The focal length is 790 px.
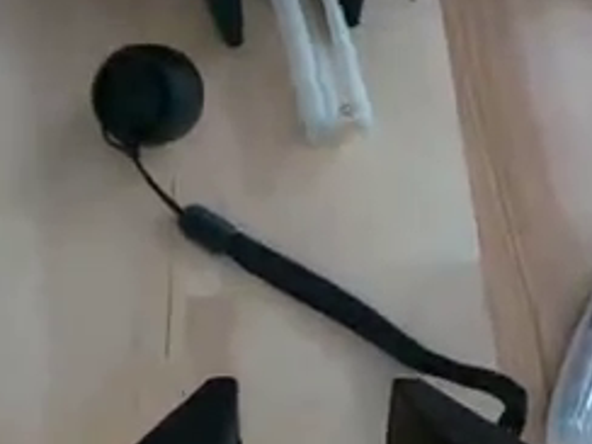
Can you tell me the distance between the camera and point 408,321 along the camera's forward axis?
235mm

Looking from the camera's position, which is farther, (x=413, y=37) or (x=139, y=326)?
(x=413, y=37)

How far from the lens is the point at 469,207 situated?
25.0 centimetres

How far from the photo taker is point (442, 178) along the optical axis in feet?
0.823

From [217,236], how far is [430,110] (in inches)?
3.21

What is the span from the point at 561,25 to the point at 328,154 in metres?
0.097

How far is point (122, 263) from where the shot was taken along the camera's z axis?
22.2 centimetres

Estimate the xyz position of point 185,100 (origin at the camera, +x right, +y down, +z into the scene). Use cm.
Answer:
(-3.0, -3.2, 21.5)

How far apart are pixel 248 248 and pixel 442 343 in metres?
0.064

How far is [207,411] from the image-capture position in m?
0.092

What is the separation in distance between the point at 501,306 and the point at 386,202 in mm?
47

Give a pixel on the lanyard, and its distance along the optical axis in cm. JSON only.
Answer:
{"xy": [323, 304], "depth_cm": 22.8}

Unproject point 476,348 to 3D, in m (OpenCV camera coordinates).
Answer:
(0.054, 0.038, 0.238)

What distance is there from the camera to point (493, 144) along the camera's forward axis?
0.258 metres

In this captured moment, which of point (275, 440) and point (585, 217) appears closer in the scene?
point (275, 440)

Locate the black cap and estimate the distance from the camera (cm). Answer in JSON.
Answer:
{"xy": [146, 90], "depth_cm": 21.1}

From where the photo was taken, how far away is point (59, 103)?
9.09 inches

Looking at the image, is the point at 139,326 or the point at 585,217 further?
the point at 585,217

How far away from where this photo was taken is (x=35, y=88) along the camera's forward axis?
0.757 ft
